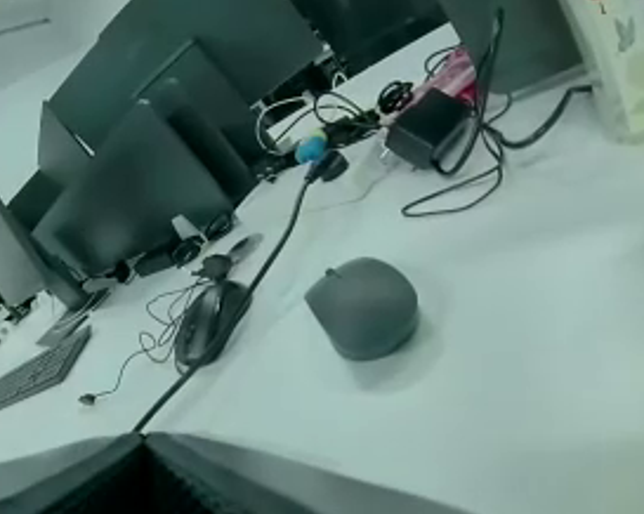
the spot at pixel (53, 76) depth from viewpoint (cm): 265
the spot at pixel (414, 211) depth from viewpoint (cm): 33
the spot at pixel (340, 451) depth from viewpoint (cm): 19
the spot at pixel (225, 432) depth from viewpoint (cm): 23
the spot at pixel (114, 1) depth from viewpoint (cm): 263
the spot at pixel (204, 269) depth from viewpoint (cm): 42
